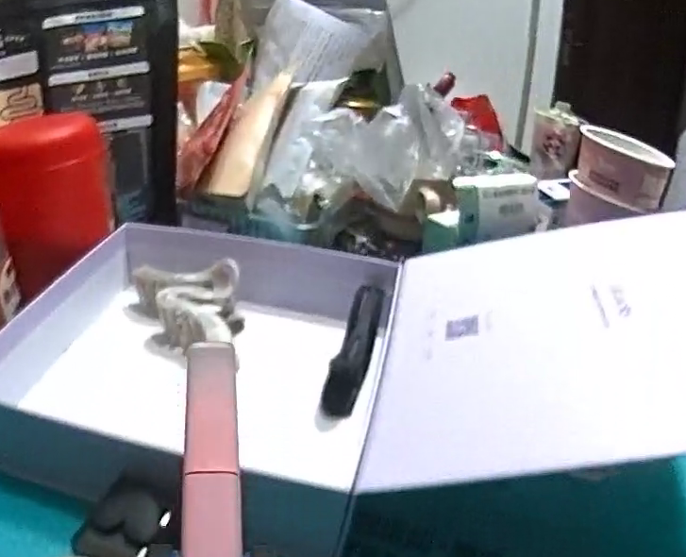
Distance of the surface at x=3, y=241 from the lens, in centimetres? approximately 35.1 cm
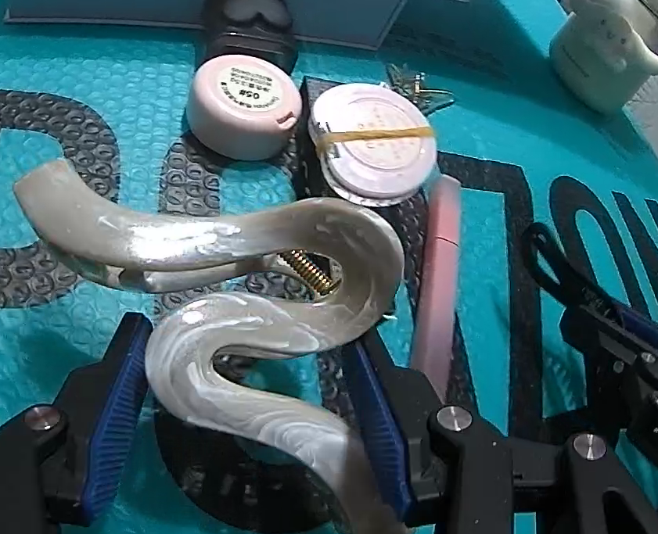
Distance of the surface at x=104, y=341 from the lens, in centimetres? approximately 14.2 cm
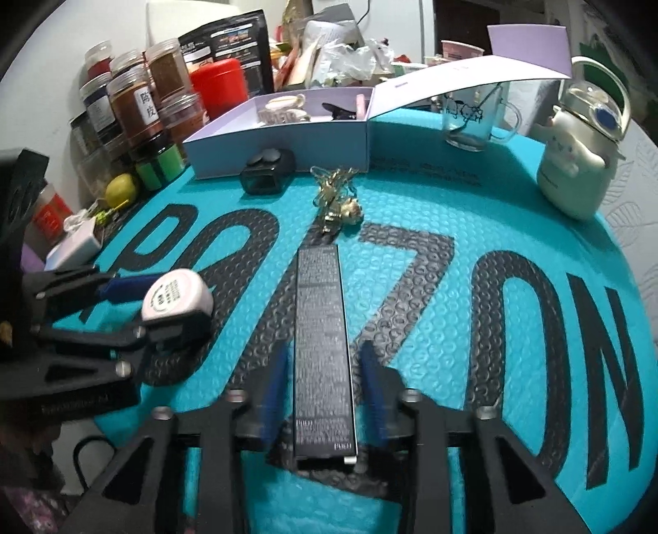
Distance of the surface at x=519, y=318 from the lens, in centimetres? approximately 12.6 cm
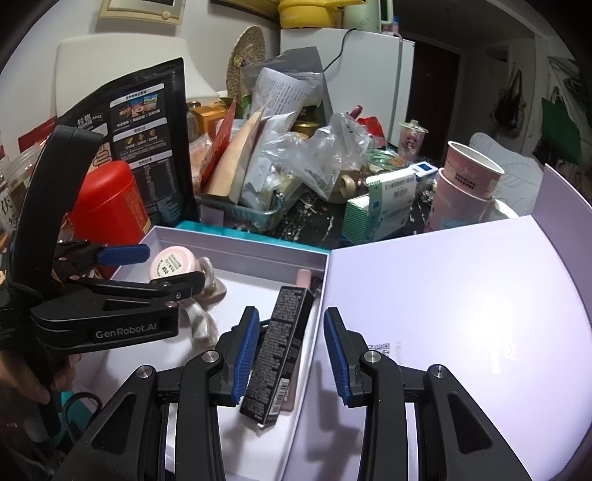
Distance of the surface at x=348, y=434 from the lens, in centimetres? approximately 9.4 cm
